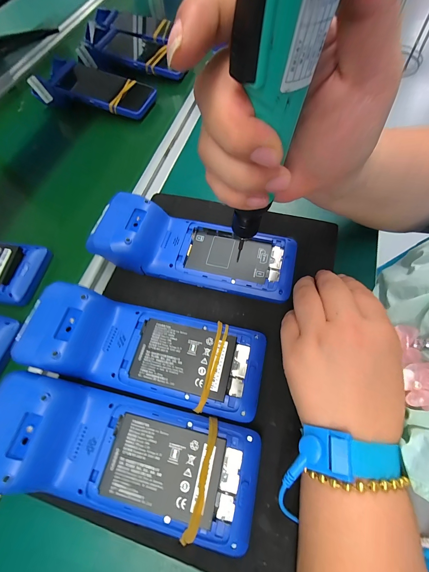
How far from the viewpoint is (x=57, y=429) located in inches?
8.07

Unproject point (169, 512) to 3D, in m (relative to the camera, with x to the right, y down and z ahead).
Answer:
(-0.034, 0.168, 0.191)

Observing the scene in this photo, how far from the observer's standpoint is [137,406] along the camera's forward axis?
0.742 ft

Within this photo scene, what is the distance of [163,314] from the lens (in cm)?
26.2

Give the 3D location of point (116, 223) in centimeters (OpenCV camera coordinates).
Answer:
(-10.4, -6.6, 27.4)

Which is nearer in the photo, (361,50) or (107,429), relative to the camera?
(361,50)

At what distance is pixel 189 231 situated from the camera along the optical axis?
0.30 m

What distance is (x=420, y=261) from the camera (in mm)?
234

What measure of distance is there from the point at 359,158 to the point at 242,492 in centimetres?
24.3

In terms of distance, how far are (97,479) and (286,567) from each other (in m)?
0.15

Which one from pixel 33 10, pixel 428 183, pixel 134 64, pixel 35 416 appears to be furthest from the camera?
pixel 33 10

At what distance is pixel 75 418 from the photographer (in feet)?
0.70

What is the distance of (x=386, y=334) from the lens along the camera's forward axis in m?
0.18

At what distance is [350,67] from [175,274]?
21.4cm

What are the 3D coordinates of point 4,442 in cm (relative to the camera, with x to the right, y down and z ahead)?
(-15.6, 11.6, 19.0)

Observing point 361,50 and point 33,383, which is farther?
point 33,383

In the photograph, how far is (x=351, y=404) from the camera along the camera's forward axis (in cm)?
17.1

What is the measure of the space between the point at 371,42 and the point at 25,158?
79.1cm

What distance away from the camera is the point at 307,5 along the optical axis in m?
0.08

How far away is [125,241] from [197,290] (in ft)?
0.30

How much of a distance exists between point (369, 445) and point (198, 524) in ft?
0.43

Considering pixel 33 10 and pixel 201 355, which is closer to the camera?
pixel 201 355

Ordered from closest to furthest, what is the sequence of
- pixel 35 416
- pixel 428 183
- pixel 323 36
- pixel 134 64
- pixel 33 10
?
pixel 323 36
pixel 35 416
pixel 428 183
pixel 134 64
pixel 33 10
